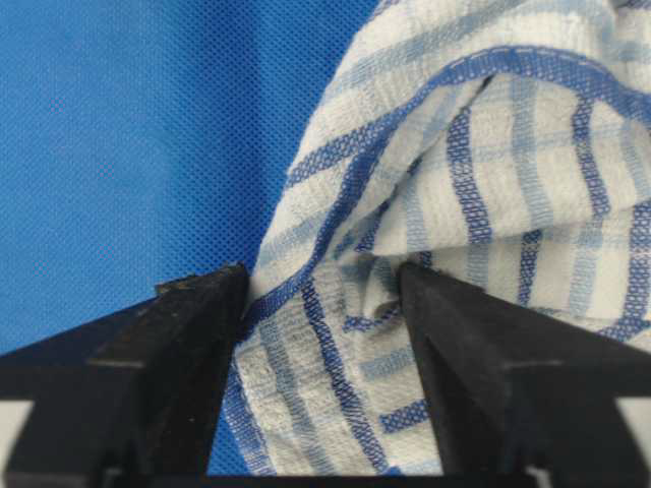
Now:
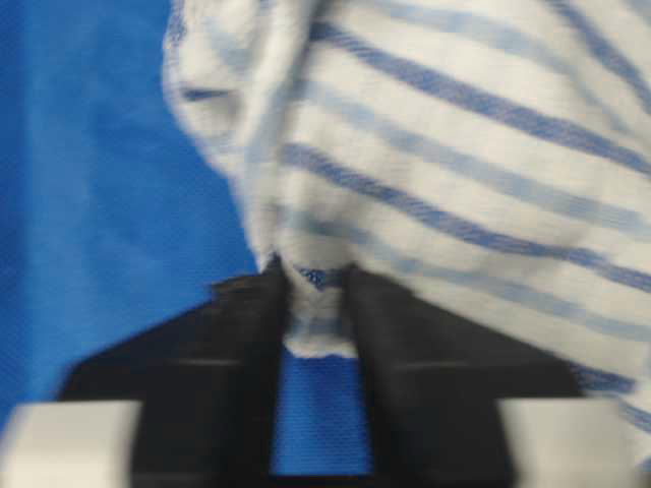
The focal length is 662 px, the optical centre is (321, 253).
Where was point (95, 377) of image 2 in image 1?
on the gripper
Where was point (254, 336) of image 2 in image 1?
on the gripper
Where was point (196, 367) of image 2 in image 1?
on the gripper
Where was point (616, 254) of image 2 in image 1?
out of view
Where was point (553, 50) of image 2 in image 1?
out of view
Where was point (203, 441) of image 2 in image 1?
on the gripper
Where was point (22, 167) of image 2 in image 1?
[267, 110]
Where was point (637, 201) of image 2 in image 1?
out of view
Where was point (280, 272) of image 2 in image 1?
on the gripper
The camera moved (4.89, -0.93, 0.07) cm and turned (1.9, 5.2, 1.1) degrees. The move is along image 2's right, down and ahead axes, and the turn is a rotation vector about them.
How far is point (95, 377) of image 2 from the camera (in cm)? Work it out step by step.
Match in image 1: it moves with the camera, so can't triangulate
Depth by eye ≈ 8.1 cm
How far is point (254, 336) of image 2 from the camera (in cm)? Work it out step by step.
Match in image 1: it moves with the camera, so can't triangulate
Depth by eye ≈ 10.8 cm
